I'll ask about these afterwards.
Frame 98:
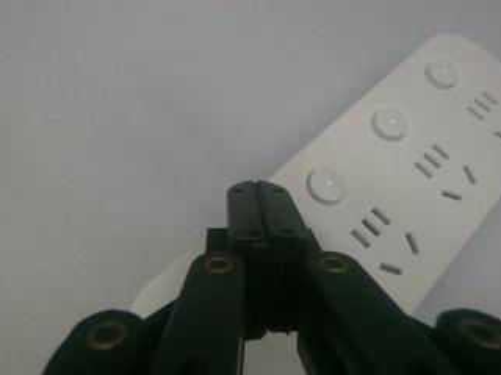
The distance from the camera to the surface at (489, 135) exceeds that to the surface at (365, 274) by 94 mm.
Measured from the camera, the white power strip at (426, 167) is 152 mm away.
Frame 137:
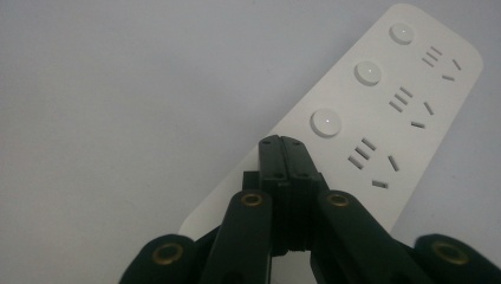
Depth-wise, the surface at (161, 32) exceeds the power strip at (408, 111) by 31 mm.
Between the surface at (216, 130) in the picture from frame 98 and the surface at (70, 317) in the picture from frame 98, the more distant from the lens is the surface at (216, 130) in the picture from frame 98.
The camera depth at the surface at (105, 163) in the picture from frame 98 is 157 mm.
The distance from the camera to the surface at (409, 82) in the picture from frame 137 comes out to 149 mm.
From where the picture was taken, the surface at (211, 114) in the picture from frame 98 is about 178 mm away.
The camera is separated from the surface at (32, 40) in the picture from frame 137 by 155 mm.
